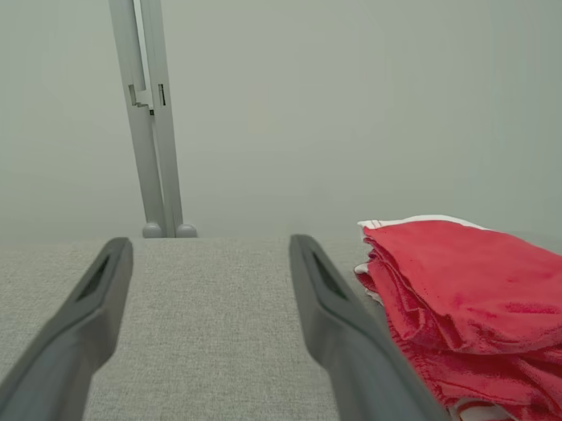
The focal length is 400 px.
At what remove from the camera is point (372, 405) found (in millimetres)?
66

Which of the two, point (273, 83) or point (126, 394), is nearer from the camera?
point (126, 394)

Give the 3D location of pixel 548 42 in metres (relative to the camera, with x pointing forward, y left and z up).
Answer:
(0.668, -0.390, 0.248)

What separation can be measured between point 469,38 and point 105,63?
564mm

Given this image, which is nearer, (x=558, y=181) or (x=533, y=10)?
(x=533, y=10)

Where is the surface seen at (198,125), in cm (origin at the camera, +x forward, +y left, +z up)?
(67.0, 14.0, 14.6)

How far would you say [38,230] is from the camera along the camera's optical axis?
0.732 metres

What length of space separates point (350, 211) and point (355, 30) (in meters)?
0.302

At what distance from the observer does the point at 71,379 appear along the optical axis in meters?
0.066

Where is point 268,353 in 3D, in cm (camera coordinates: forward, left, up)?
(28.2, 0.9, -10.0)

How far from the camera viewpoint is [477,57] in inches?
26.26

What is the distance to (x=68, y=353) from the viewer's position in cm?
6.9

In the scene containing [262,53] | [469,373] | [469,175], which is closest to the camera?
[469,373]

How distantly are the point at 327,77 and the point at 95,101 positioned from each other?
0.390 metres

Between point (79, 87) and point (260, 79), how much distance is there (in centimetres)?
31.1

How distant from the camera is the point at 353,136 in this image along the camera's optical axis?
0.701 metres

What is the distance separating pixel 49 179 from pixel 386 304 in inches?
26.49

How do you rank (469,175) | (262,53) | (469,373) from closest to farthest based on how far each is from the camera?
(469,373), (262,53), (469,175)

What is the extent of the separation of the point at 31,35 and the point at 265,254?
54.5 centimetres

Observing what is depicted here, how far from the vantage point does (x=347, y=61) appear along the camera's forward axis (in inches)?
25.61

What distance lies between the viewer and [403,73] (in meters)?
0.667

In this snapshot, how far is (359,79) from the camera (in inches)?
26.14
